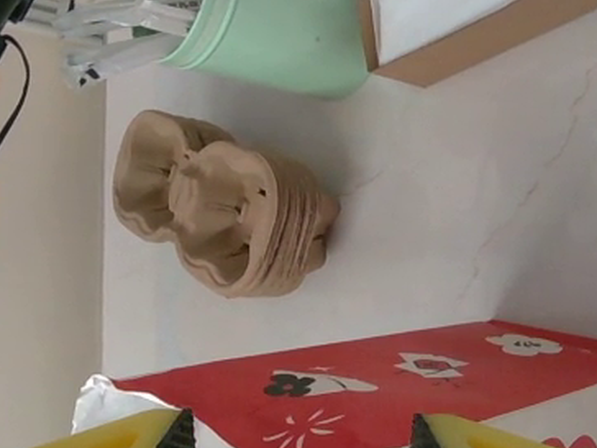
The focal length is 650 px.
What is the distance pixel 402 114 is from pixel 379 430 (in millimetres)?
318

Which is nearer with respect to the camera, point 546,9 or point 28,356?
point 546,9

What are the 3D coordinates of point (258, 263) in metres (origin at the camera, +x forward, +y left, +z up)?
(0.442, 0.028, -0.027)

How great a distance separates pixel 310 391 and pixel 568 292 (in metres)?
0.21

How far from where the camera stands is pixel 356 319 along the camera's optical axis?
48.8cm

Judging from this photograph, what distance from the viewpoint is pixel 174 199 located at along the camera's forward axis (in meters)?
0.52

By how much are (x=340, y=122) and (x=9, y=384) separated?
581mm

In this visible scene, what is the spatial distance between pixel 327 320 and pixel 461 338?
0.20m

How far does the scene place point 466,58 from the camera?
0.41 metres

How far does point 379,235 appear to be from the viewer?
475 mm

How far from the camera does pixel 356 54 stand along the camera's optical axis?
47.0 centimetres

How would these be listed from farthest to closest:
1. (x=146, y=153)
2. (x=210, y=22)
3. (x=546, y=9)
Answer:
1. (x=146, y=153)
2. (x=210, y=22)
3. (x=546, y=9)

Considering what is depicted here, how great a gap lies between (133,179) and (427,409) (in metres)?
0.43

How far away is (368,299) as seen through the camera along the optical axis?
18.91 inches

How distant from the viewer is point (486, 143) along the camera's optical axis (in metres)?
0.41

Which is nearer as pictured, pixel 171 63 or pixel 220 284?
pixel 171 63

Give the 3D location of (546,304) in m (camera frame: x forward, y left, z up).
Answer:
(0.376, -0.144, -0.047)

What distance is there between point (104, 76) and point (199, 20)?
66mm

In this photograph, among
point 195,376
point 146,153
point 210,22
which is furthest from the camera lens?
point 146,153

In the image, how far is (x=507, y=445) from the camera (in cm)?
7.9

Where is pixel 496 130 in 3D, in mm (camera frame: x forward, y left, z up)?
(405, -124, 59)

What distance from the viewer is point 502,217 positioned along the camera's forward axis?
1.312 ft
